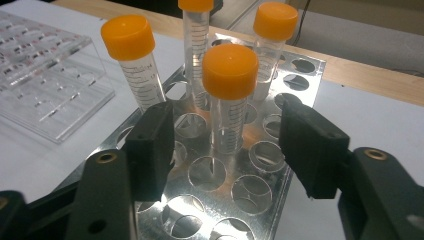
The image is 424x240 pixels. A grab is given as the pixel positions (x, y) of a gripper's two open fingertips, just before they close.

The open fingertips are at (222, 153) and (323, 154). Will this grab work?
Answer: No

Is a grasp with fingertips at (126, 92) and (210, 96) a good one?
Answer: No

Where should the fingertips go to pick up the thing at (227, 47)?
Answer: [[179, 112], [273, 118]]

